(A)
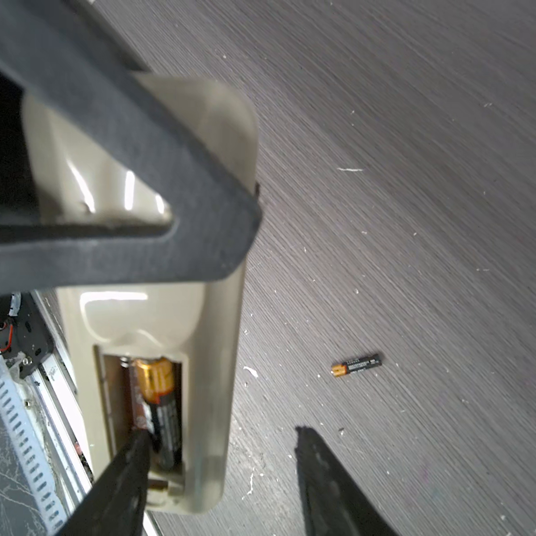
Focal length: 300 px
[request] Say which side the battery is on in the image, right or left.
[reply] left
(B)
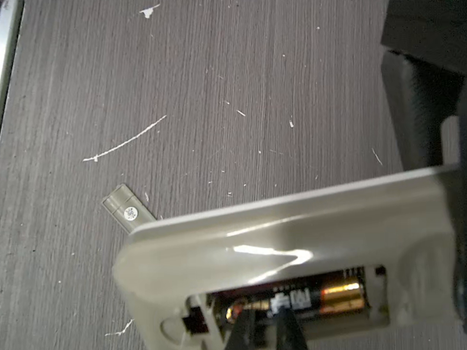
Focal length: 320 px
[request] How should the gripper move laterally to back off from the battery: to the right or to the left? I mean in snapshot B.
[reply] left
